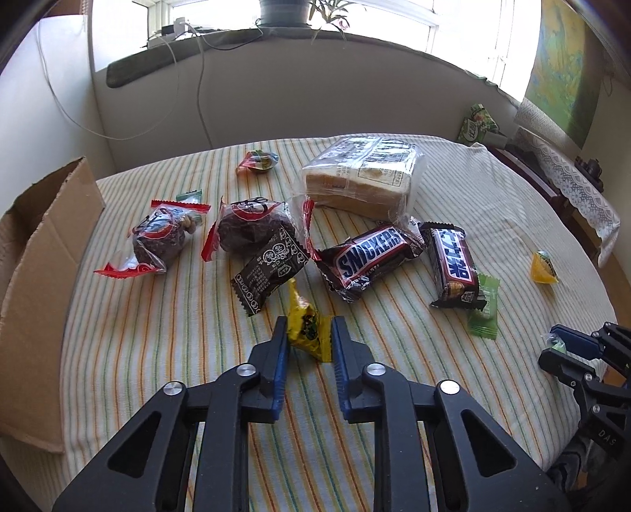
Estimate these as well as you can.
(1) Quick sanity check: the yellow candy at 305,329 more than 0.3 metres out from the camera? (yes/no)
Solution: no
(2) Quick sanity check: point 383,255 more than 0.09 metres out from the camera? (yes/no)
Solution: yes
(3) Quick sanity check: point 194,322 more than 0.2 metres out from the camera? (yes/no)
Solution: no
